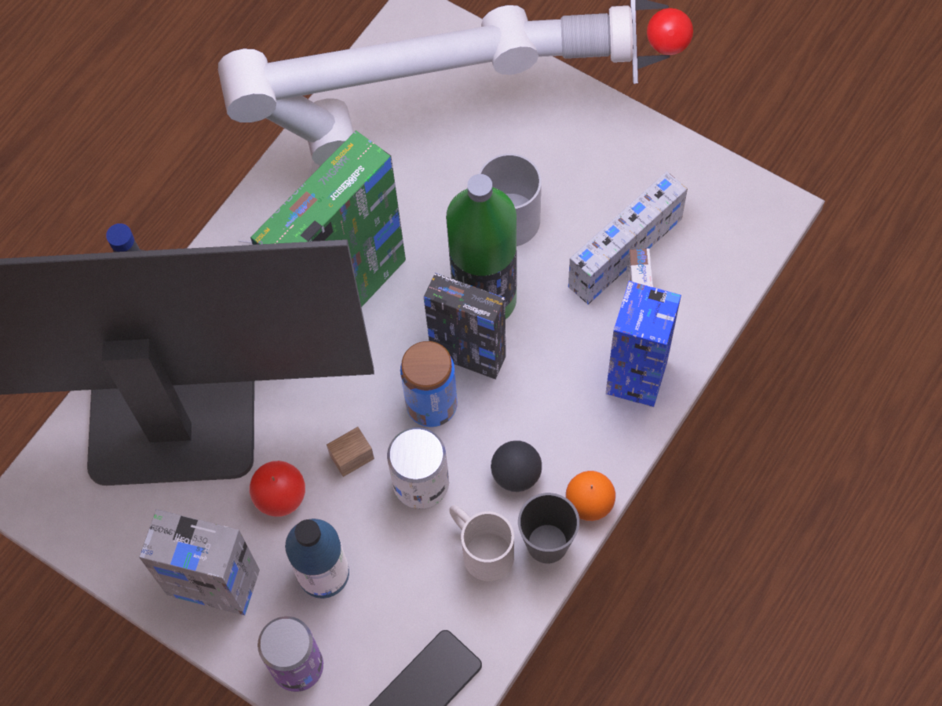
Operator: Can you tell how far the jar @ (429, 383) is from the camera in metres?
Robot: 2.03 m
Operator: Can you tell how far the can @ (418, 467) is from the camera in metres?
Robot: 2.02 m
Operator: Can you tell how far the monitor @ (178, 340) is from the camera in metres?
Robot: 1.92 m
Operator: Can you tell how far the point at (226, 294) is from the camera in metres?
Robot: 1.82 m
Operator: Can you tell how far the box @ (641, 343) is from the camera in metres?
Robot: 1.99 m
